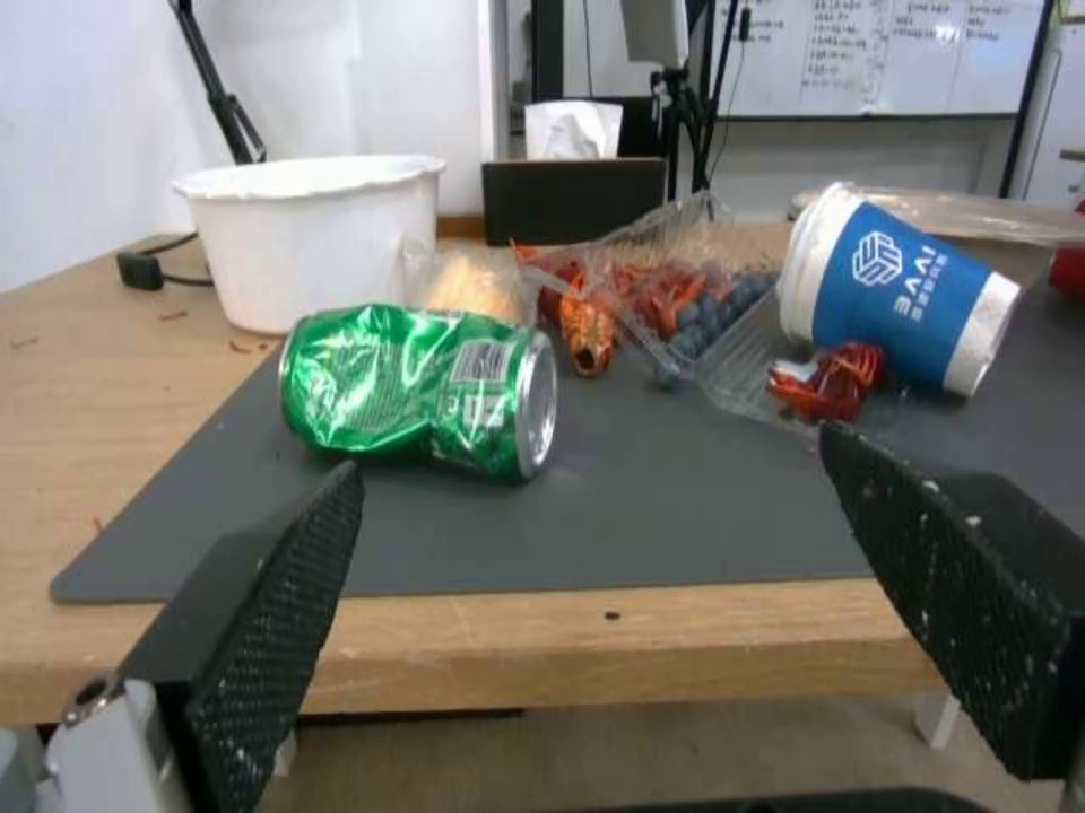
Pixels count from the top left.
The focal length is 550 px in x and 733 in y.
Distance of the large white bowl from the lens in millimeters?
410 millimetres

How long is the can seen at (x=393, y=382) please in millimeters?
145 millimetres

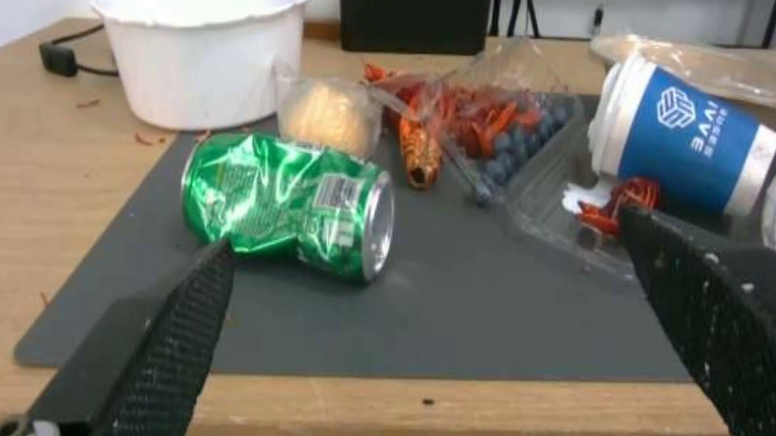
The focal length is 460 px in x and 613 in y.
Distance of the can seen at (x=310, y=203) from the lens in millimeters?
301 millimetres

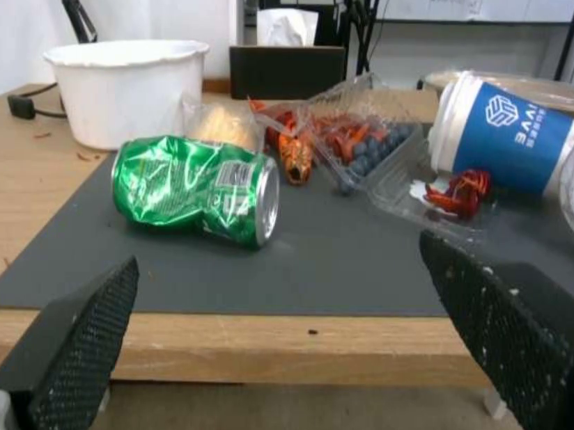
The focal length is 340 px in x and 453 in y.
Distance of the can seen at (x=173, y=181) from the lens in millimeters?
292 millimetres

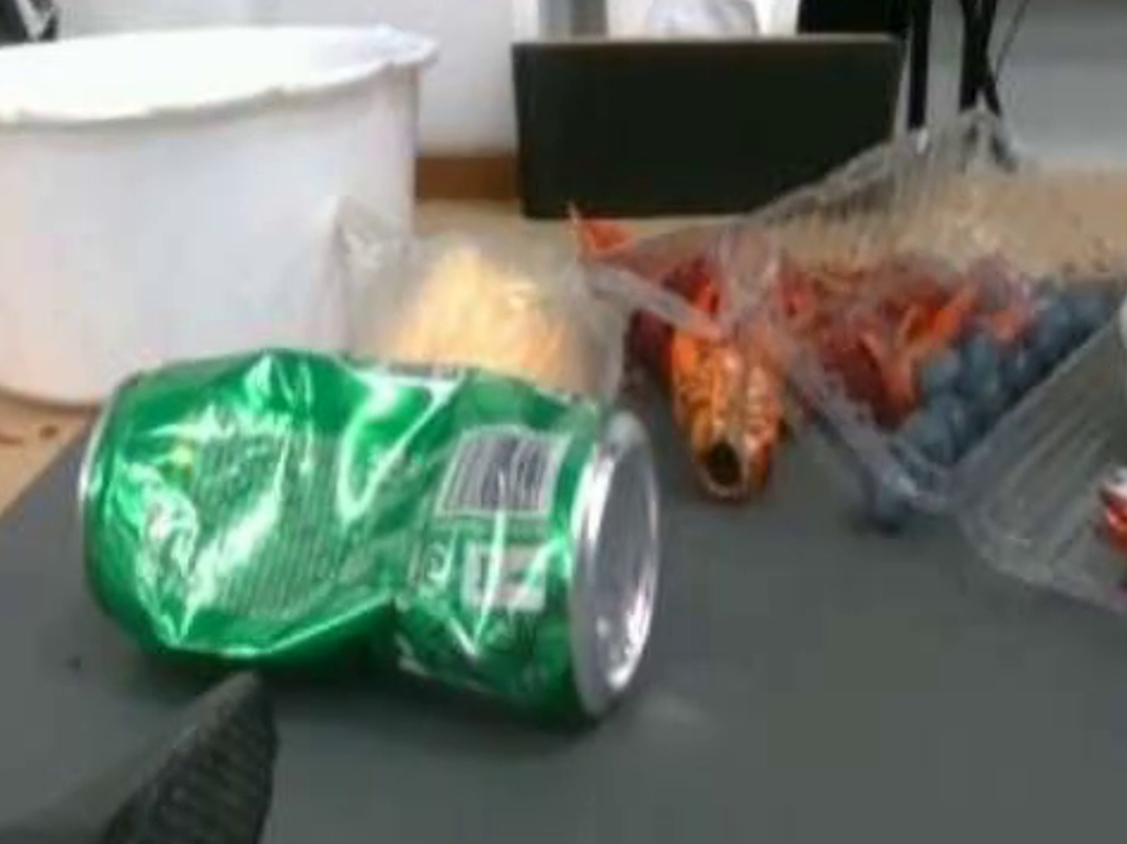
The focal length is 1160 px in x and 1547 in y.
Distance of the can seen at (x=291, y=506) from the lens in millimeters?
291 millimetres

